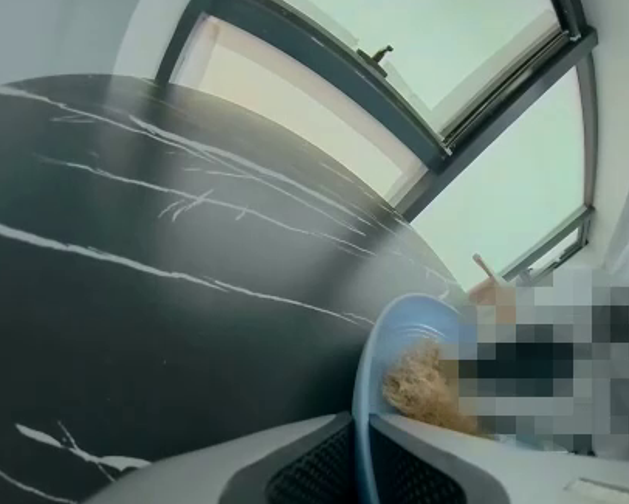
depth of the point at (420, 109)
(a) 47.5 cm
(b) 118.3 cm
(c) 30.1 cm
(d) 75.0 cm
d
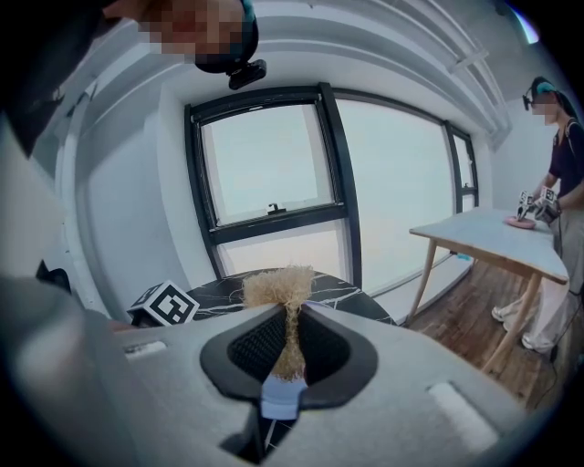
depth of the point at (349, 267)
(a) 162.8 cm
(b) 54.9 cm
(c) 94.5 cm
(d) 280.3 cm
c
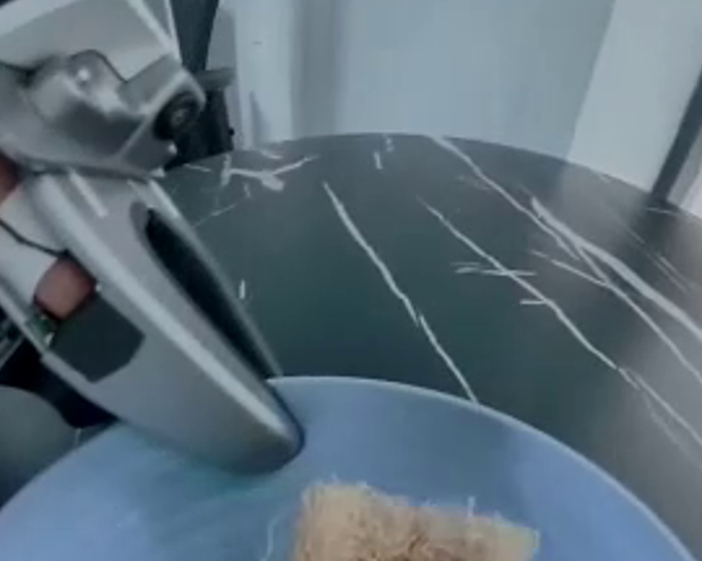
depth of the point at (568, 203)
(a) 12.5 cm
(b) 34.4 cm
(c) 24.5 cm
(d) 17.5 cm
b
